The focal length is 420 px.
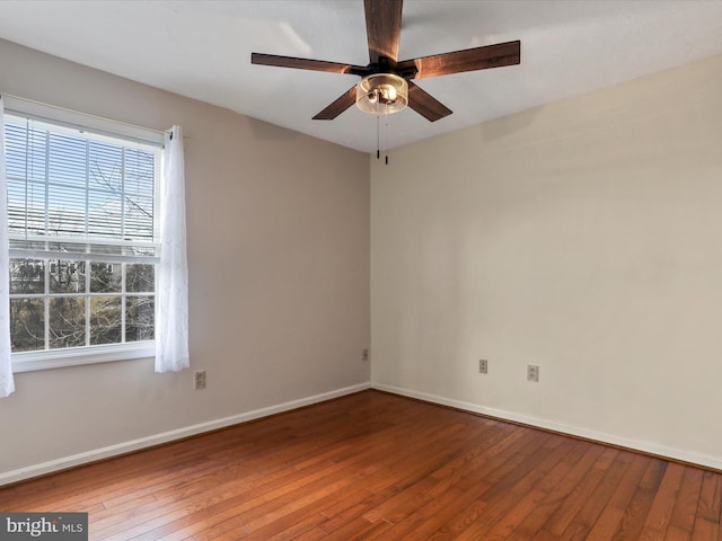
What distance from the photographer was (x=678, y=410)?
270 centimetres

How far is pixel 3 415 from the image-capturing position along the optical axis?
93.4 inches

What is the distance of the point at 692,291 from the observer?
267 centimetres

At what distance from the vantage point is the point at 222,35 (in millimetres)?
2359

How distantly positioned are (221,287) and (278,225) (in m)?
0.76

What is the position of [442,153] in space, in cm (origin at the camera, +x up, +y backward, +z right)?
(111, -394, 77)

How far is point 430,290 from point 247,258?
1738 millimetres

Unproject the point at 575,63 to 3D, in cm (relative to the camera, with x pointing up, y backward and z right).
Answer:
(133, -267, 138)

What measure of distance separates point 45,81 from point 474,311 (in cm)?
350

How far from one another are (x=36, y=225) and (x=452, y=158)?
322 cm

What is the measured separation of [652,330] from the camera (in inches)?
111

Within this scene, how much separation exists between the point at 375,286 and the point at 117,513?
2.97 m

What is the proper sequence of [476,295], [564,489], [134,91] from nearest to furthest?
[564,489] → [134,91] → [476,295]

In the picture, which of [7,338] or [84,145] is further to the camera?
[84,145]

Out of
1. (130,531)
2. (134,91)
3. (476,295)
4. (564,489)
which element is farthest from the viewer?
(476,295)

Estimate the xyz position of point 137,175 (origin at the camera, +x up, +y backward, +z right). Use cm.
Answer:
(67, -294, -158)

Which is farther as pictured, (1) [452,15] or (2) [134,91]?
(2) [134,91]

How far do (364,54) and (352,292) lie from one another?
94.0 inches

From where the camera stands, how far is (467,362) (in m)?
3.75

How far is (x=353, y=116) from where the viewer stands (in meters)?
3.49

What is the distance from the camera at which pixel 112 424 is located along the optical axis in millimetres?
2752

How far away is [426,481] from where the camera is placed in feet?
7.91
